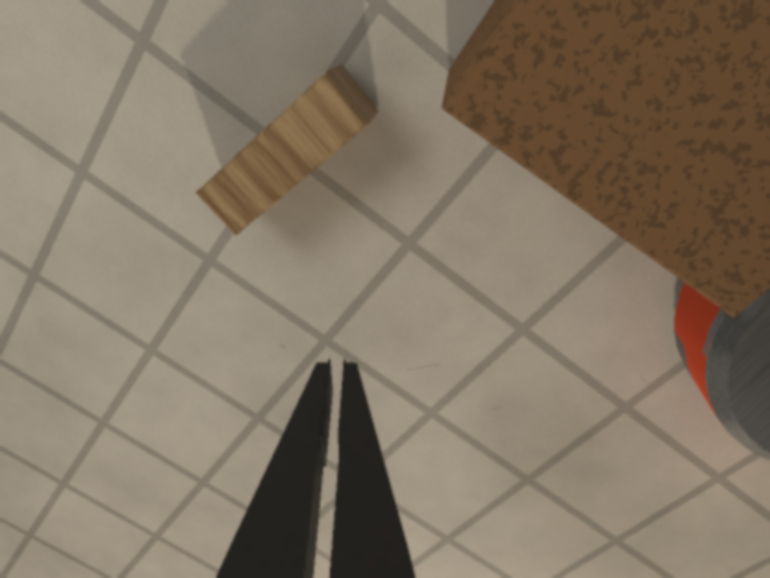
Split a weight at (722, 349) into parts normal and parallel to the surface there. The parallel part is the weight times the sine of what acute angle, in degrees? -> 45
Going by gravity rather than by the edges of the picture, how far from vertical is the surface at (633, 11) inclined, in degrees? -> 90
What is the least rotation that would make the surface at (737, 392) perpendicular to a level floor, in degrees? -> 90
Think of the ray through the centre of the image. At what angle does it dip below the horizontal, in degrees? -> 62
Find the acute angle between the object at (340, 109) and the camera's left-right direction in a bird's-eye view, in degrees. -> 39
